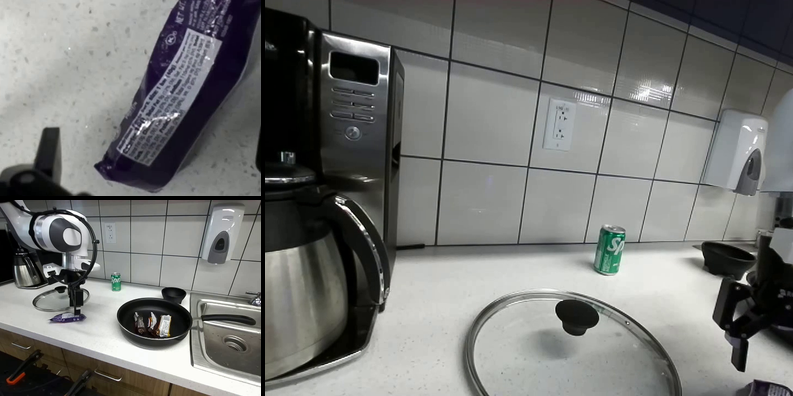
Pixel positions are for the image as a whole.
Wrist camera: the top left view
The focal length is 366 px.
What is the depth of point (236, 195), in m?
0.212
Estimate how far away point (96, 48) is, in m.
0.205
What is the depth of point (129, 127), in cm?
18.3
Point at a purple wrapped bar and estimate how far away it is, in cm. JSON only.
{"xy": [185, 67], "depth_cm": 17.8}
